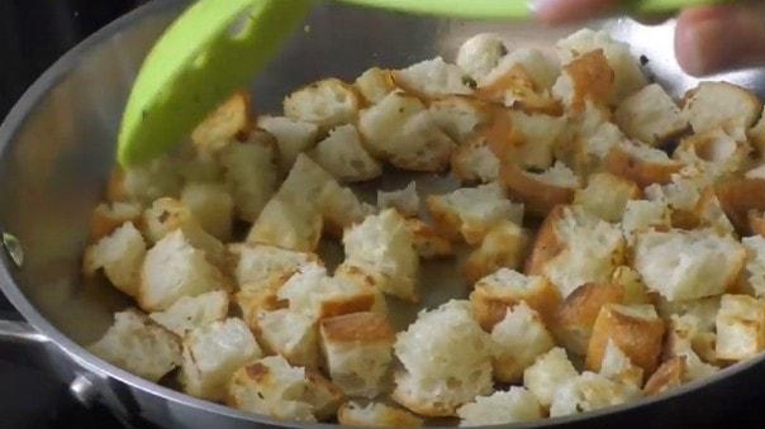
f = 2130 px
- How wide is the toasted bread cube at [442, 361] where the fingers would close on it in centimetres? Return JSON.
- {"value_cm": 2.9}
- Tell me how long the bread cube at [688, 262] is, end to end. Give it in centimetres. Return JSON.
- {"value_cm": 3.3}
